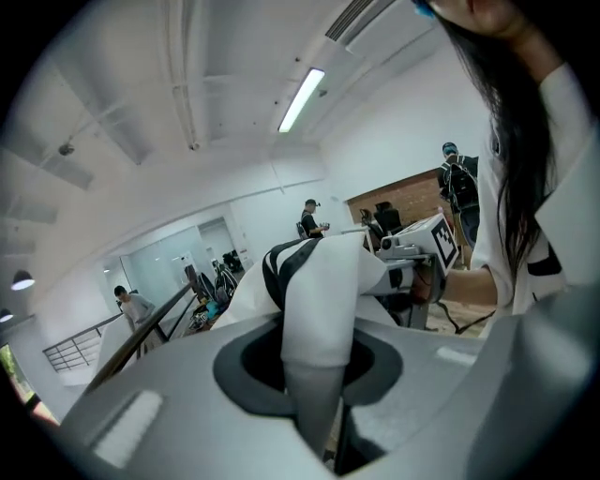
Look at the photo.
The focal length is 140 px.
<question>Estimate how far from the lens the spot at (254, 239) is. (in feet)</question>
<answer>8.9</answer>
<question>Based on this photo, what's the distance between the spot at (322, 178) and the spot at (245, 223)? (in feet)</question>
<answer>7.1</answer>
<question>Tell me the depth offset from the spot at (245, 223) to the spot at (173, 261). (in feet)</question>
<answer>1.6</answer>
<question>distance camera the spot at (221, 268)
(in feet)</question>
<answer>4.7</answer>
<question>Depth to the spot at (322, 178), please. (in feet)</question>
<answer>11.0</answer>
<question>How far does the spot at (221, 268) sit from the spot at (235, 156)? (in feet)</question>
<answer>7.5</answer>
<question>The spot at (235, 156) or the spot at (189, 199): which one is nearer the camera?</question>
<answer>spot at (189, 199)</answer>
